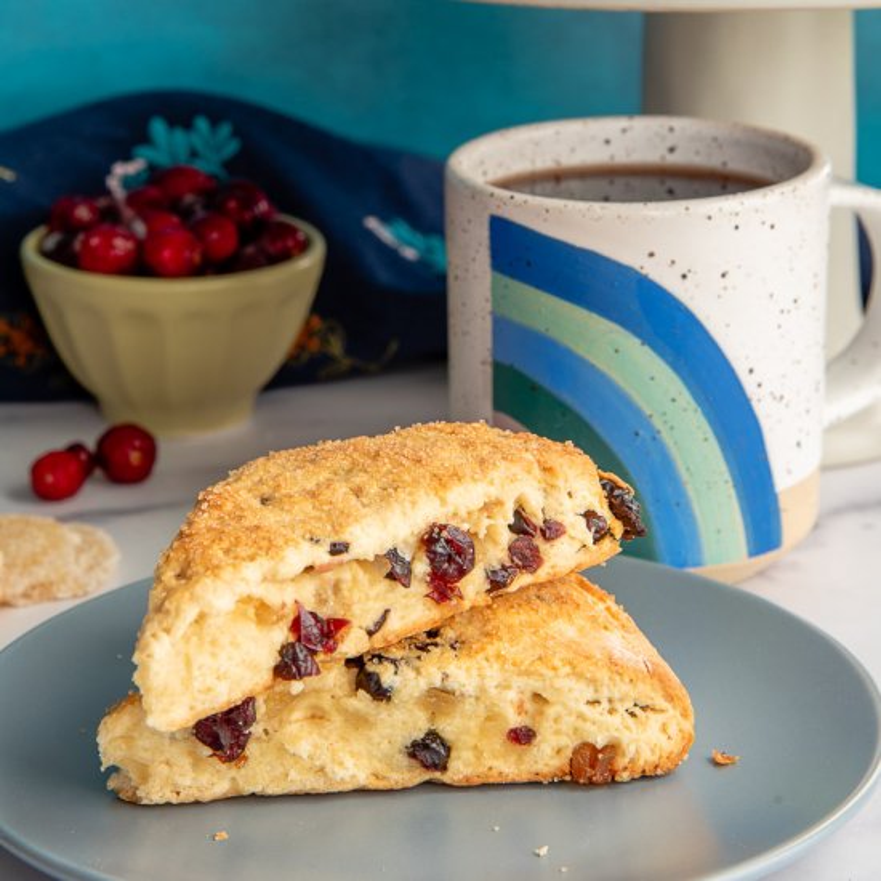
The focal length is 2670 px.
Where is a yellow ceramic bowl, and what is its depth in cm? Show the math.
Location: (175, 333)
Edges: (50, 337), (297, 333)
Apparent size = √((297 - 50)² + (337 - 333)²) = 247 px
Physical size ≈ 7.0 cm
Depth = focal length × physical size / apparent size = 2670 × 7.0 / 247 = 75.7 cm
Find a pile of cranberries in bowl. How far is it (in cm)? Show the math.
Location: (172, 229)
Edges: (44, 236), (297, 226)
Apparent size = √((297 - 44)² + (236 - 226)²) = 253 px
Physical size ≈ 7.2 cm
Depth = focal length × physical size / apparent size = 2670 × 7.2 / 253 = 76.0 cm
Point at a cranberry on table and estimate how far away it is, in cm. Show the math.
Location: (125, 454)
Edges: (109, 428), (141, 479)
Apparent size = √((141 - 109)² + (479 - 428)²) = 60 px
Physical size ≈ 1.7 cm
Depth = focal length × physical size / apparent size = 2670 × 1.7 / 60 = 75.7 cm
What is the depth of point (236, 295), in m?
0.750
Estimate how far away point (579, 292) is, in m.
0.649
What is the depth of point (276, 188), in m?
0.821
